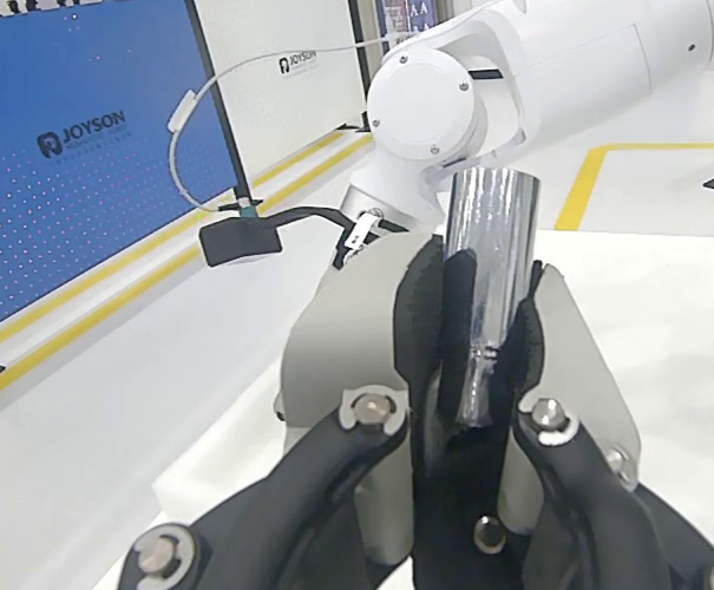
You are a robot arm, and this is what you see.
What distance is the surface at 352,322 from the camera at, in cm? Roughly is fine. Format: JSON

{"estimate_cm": 10}

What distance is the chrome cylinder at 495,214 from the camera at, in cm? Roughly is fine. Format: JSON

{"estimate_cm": 12}

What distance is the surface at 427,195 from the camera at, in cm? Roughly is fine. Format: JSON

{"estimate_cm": 39}

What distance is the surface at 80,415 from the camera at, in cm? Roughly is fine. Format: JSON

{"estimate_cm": 175}

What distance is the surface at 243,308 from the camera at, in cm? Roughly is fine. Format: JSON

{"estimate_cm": 214}

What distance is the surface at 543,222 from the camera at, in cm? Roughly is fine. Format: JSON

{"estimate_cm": 231}

